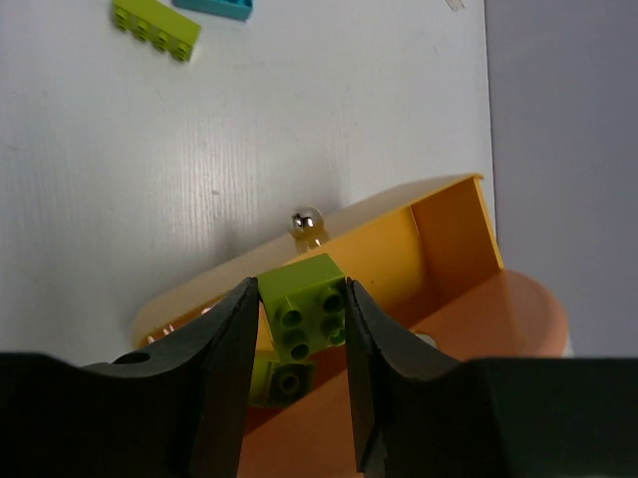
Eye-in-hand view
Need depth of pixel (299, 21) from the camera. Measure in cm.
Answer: 38.3 centimeters
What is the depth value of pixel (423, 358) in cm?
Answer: 7.6 centimeters
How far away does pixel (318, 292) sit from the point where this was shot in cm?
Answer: 13.9 centimeters
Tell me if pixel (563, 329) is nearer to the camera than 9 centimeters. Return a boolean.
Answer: False
